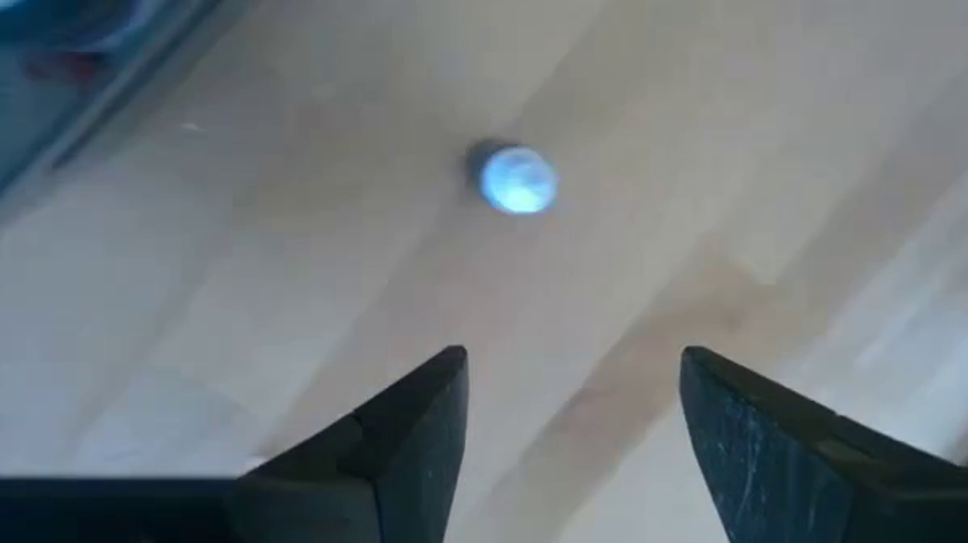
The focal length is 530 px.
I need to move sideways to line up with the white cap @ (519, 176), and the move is 1.0 cm to the left.
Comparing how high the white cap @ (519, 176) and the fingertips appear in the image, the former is higher.
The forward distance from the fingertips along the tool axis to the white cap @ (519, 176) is 7.0 cm.
